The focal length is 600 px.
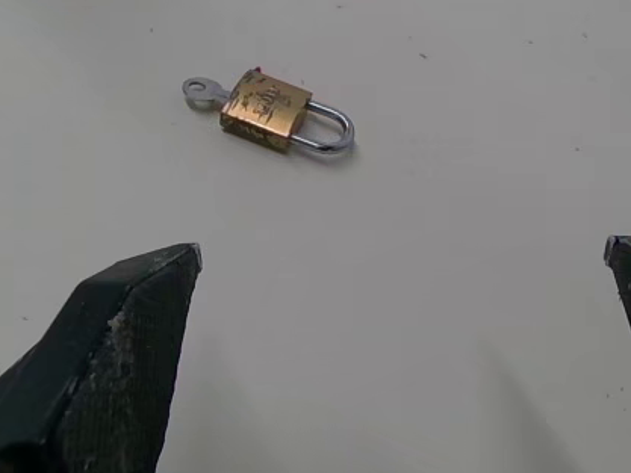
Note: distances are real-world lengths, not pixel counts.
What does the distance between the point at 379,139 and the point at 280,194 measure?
4.3 centimetres

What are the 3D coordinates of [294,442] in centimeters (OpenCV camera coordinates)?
(-0.4, 4.5, 13.2)

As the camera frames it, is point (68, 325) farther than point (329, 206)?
No

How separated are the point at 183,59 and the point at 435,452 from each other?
0.483ft

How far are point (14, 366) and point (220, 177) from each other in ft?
0.39

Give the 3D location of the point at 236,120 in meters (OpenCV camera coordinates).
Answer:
(-0.024, -0.036, 0.185)

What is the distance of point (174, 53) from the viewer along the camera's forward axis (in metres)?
0.20

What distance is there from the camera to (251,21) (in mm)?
221

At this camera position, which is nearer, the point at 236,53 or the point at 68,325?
the point at 68,325

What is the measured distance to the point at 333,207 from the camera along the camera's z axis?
0.604ft

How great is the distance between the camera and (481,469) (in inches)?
5.85

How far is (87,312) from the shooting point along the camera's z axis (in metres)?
0.07

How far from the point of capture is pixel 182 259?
0.10 metres

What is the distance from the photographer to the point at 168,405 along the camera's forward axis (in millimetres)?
89

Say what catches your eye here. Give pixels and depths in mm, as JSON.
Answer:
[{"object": "key", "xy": [203, 89], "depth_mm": 197}]

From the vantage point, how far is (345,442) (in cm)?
14.0

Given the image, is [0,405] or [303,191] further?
[303,191]
